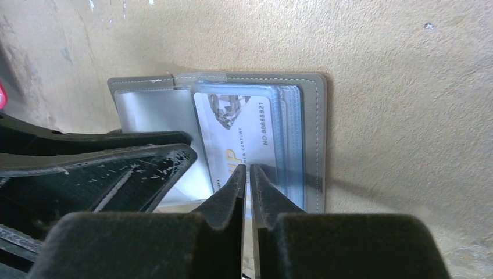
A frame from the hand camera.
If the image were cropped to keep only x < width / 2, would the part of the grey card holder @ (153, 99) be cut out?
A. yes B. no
B. no
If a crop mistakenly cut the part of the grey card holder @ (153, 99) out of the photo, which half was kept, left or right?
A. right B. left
A. right
